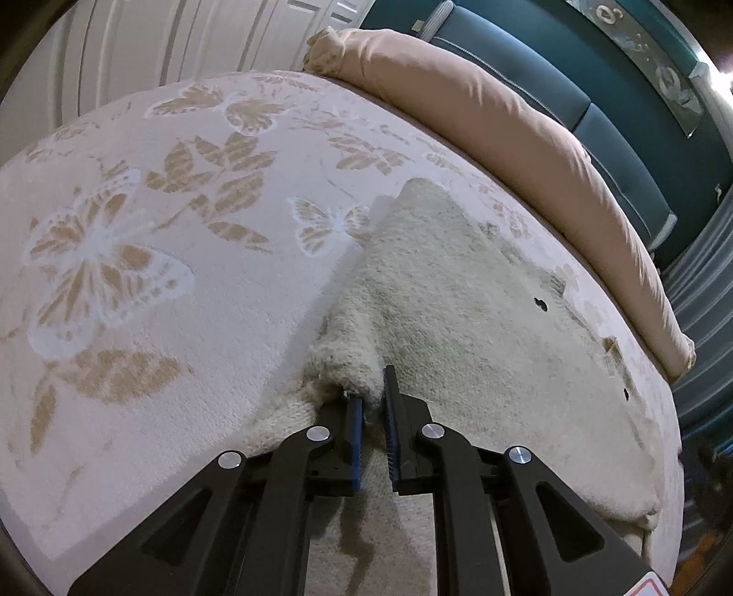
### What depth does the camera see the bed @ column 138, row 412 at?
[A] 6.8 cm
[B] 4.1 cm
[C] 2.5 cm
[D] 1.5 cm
[A] 6.8 cm

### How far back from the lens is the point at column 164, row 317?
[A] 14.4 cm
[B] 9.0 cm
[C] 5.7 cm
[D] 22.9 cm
[B] 9.0 cm

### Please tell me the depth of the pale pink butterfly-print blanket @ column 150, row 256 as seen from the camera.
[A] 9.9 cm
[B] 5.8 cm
[A] 9.9 cm

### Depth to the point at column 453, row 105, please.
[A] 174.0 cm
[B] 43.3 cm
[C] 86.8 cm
[B] 43.3 cm

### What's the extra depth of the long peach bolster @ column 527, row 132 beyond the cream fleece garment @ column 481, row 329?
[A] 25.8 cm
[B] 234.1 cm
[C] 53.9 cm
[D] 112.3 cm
[A] 25.8 cm

